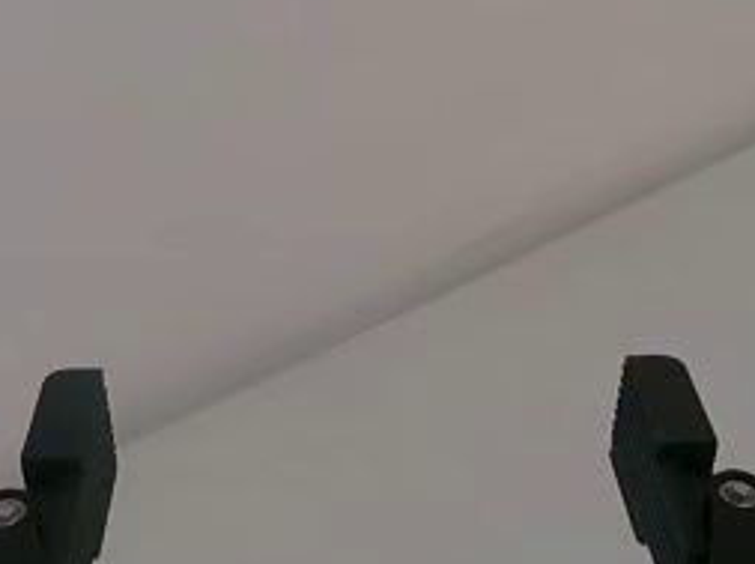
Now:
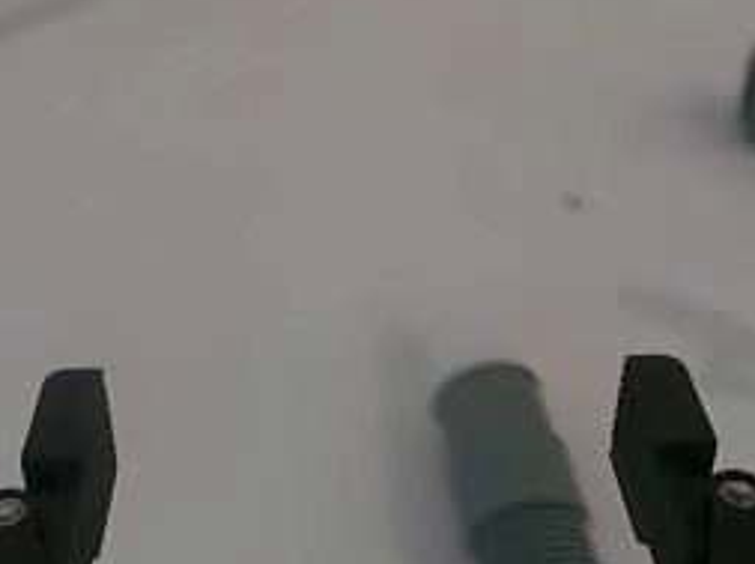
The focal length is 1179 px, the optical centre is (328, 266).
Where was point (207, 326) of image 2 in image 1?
[577, 562]
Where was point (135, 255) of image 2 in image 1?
[511, 500]
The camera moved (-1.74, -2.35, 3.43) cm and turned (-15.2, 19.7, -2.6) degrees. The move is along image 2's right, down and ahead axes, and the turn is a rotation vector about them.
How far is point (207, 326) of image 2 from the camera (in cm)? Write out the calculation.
Match in image 1: (577, 562)
Lens distortion: small
Corrected for the turn = (577, 562) rotated by (15.2, -19.7, 2.6) degrees = (157, 240)
Shift in y = 240 - 326 = -86 px
Pixels from centre = 240 - 266 = -26 px
Depth = (focal length × move down - pixels from centre × move ahead) / shift = (1179 × (-2.35) - (-26) × 3.43) / (-86) = (-2770.65 - (-89.18)) / (-86) = -2681.47 / (-86) = 31.2 cm
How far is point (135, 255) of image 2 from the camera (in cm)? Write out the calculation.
Match in image 1: (511, 500)
Lens distortion: small
Corrected for the turn = (511, 500) rotated by (15.2, -19.7, 2.6) degrees = (96, 180)
Shift in y = 180 - 255 = -75 px
Pixels from centre = 180 - 266 = -86 px
Depth = (focal length × move down - pixels from centre × move ahead) / shift = (1179 × (-2.35) - (-86) × 3.43) / (-75) = (-2770.65 - (-294.98)) / (-75) = -2475.67 / (-75) = 33.0 cm
